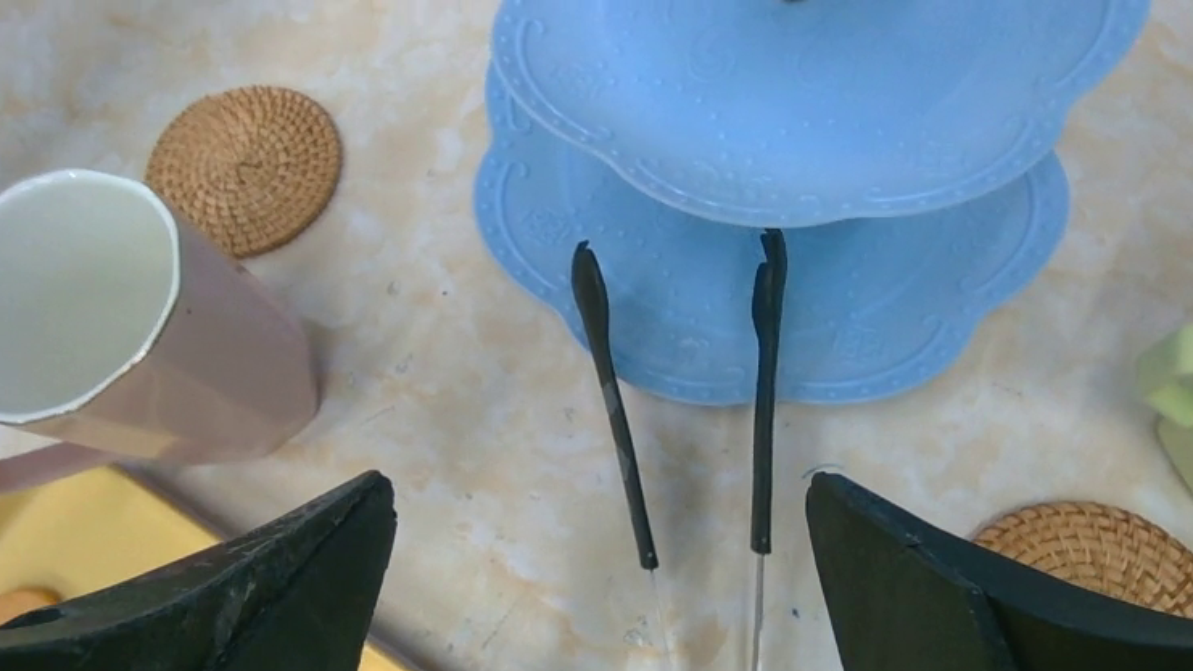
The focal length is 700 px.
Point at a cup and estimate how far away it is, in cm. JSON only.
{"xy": [132, 374], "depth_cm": 19.9}
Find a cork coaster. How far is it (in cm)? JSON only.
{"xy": [245, 160], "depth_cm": 34.4}
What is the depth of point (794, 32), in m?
0.23
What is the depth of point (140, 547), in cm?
28.8
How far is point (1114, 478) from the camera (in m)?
0.28
